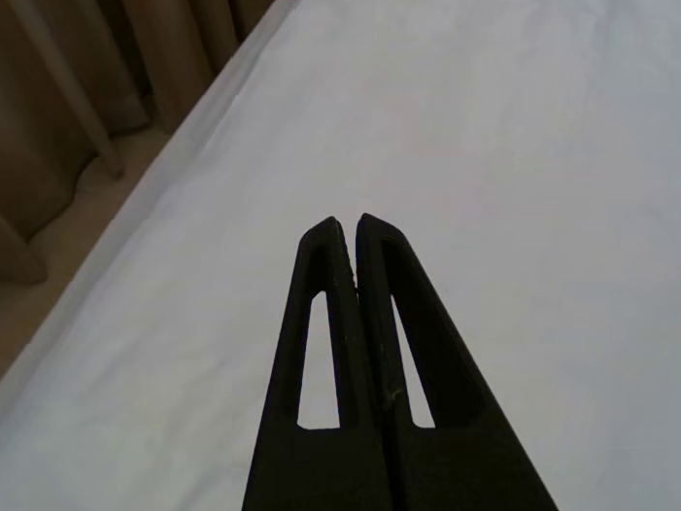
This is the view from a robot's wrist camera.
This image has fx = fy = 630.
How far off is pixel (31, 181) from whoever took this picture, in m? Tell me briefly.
The range from the camera to pixel (31, 181) is 1.311 m.
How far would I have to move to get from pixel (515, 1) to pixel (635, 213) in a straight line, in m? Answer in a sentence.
The actual distance between pixel (515, 1) and pixel (635, 213) is close to 0.281 m.
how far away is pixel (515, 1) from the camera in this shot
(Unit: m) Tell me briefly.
Along the camera's viewing axis, pixel (515, 1) is 0.656 m out.
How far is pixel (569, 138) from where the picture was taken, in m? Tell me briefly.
By my estimate, pixel (569, 138) is 0.550 m from the camera.
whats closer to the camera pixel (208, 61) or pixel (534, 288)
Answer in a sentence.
Comparing how far pixel (208, 61) and pixel (534, 288) are from the camera, the nearer is pixel (534, 288).
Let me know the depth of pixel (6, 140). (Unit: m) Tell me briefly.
The distance between the lens and pixel (6, 140) is 1.208 m.
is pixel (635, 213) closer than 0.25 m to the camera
no
